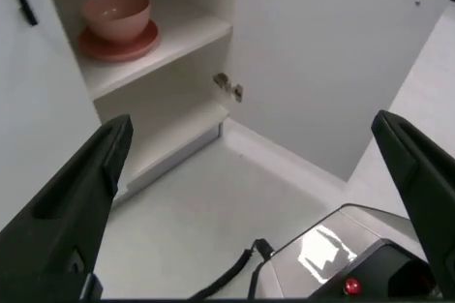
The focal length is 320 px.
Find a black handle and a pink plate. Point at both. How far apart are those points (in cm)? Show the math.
Black handle: pixel (25, 8), depth: about 40.5 cm
Pink plate: pixel (107, 51), depth: about 64.8 cm
Gap in the image plane: about 1.8 cm
Depth gap = 64.8 - 40.5 = 24.3 cm
Straight-line distance = sqrt(gap in the image plane^2 + depth gap^2) = sqrt(1.8^2 + 24.3^2) = 24.4 cm
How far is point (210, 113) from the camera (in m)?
0.96
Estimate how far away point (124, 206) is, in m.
0.88
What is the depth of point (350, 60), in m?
0.62
